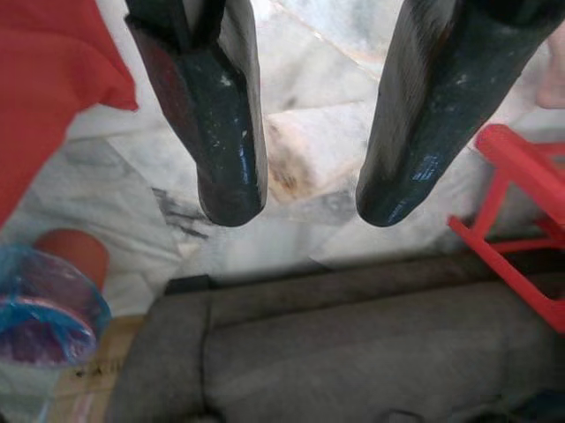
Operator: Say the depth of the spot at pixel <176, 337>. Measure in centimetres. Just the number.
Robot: 88
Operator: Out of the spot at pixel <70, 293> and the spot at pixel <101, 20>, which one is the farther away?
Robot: spot at pixel <70, 293>
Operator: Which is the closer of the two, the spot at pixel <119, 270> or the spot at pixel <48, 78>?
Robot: spot at pixel <48, 78>
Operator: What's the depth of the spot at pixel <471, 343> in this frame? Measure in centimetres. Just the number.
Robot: 81
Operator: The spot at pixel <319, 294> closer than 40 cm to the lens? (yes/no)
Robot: No
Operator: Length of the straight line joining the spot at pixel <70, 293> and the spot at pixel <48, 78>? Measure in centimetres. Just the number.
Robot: 47
